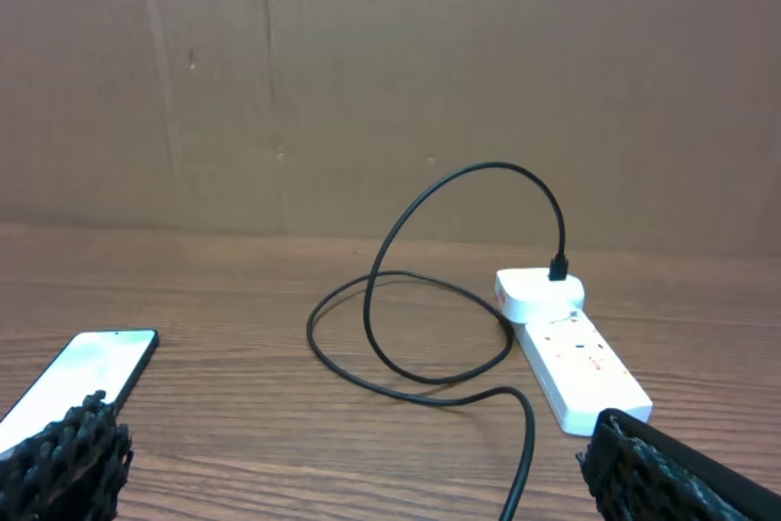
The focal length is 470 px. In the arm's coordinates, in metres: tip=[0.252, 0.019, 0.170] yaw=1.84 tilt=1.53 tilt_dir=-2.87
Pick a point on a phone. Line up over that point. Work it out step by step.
Phone: at (100, 362)
Where the gripper would land: below the picture
Error right in the picture ≈ -0.218 m
Error up in the picture ≈ 0.233 m
Picture right, in the arm's axes = (cos(yaw), sin(yaw)) = (cos(1.84), sin(1.84)) = (-0.266, 0.964)
Picture up, in the arm's axes = (-sin(yaw), cos(yaw)) = (-0.964, -0.266)
Move = error right * picture right + error up * picture up = -0.218 * (-0.266, 0.964) + 0.233 * (-0.964, -0.266) = (-0.167, -0.272) m
New position = tip + move = (0.252, 0.019) + (-0.167, -0.272) = (0.085, -0.253) m
Length of the move = sqrt((-0.167)^2 + (-0.272)^2) = 0.319 m
Already lined up (within 0.02 m)? 0.319 >= 0.02, so no
